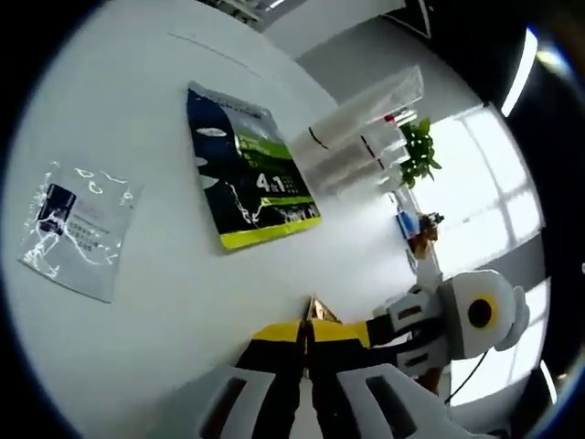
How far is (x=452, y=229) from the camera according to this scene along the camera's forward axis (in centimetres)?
171.5

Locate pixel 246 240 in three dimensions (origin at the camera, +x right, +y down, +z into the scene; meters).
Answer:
(-0.042, 0.008, 0.145)

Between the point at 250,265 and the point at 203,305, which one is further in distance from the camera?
the point at 250,265

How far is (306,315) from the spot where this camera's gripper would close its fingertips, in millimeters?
61

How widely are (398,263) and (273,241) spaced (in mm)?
568

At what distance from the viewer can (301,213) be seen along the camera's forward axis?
8.55 inches

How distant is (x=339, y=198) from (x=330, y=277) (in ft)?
0.57

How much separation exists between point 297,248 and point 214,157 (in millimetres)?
123

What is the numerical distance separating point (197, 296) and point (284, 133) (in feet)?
0.88

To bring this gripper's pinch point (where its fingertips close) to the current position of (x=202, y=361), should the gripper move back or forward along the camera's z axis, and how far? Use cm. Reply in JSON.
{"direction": "back", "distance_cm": 3.7}

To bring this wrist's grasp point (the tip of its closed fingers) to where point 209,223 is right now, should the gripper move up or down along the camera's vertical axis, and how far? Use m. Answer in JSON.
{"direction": "up", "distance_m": 0.055}

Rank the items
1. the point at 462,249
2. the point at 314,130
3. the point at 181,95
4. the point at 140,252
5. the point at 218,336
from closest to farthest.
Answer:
the point at 140,252, the point at 218,336, the point at 181,95, the point at 314,130, the point at 462,249

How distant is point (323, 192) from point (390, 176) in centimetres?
62.7

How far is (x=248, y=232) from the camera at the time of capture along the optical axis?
0.489 ft

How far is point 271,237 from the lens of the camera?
17.0cm

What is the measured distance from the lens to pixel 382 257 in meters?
0.46

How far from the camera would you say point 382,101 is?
177 millimetres

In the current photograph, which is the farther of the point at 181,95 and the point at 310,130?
the point at 310,130

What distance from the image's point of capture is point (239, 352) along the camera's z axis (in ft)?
0.36

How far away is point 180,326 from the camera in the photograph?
88 mm

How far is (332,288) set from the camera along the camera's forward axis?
0.23 m

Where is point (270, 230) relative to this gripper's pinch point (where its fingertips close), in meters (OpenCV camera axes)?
(-0.025, -0.050, 0.046)

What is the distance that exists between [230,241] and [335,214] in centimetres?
21.5

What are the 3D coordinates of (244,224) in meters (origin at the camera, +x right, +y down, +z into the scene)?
(-0.045, -0.005, 0.149)

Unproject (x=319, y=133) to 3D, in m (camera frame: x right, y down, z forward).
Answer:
(0.022, -0.117, 0.214)

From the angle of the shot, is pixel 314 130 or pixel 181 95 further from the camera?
pixel 314 130

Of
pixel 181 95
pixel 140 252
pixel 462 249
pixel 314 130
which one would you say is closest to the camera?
pixel 140 252
